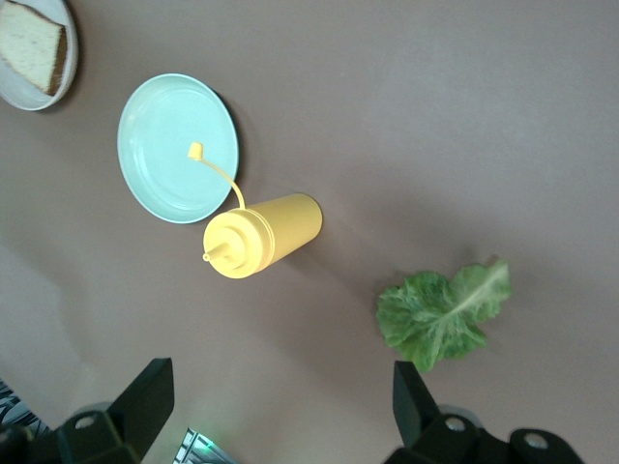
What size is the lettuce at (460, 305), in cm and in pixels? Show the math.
Actual size ≈ 15.9 cm
Opposite edges: (383, 338), (510, 285)
Size in pixels = √((510 - 383)² + (338 - 285)²) = 138 px
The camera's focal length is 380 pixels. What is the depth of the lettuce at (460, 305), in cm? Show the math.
Distance from the camera = focal length · actual size / size in pixels = 380 · 15.9 / 138 = 43.8 cm
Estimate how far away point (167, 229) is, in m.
0.57
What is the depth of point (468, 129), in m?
0.40
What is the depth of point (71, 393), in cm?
73.6
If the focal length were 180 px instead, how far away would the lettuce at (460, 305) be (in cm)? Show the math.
Distance from the camera = focal length · actual size / size in pixels = 180 · 15.9 / 138 = 20.7 cm
